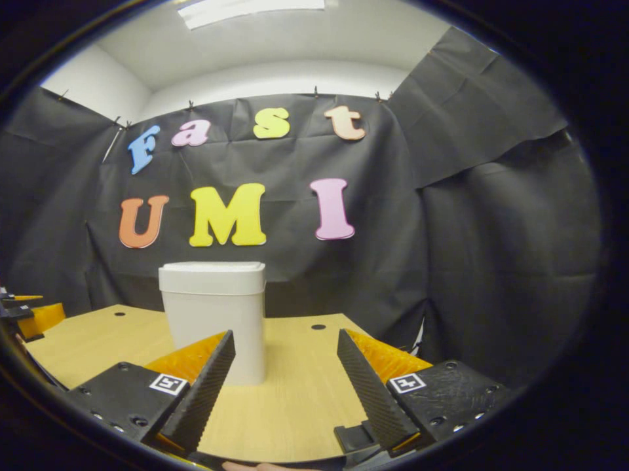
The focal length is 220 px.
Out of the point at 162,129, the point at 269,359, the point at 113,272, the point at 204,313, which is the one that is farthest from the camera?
the point at 162,129

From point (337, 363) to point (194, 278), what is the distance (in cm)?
41.6

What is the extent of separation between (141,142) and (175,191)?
1.831 ft

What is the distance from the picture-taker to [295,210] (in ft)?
2.89

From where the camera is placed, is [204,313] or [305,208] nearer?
[204,313]

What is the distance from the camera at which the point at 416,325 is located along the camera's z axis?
847mm

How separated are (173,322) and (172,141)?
1110 millimetres

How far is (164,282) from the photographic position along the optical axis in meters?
0.28

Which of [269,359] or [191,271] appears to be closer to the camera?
[191,271]

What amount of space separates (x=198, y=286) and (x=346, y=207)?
70.8cm

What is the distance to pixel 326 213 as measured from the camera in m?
0.87

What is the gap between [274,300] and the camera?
0.83 metres

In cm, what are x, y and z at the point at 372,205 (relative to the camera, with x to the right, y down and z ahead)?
(26.3, -15.2, 91.1)

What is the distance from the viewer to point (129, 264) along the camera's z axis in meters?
0.72

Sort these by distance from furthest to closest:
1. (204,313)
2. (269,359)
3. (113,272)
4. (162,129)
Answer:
(162,129), (113,272), (269,359), (204,313)

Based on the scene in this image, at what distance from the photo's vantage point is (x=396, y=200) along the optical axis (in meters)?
0.91

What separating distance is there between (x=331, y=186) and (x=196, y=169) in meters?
0.65

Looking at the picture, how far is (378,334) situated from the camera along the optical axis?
0.82 m

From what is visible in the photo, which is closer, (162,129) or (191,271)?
(191,271)

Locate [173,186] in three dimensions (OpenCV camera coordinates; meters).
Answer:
(-0.680, -0.284, 0.833)

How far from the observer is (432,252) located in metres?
0.84

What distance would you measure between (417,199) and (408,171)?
0.525ft

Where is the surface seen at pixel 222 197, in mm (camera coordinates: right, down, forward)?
(-405, -195, 858)
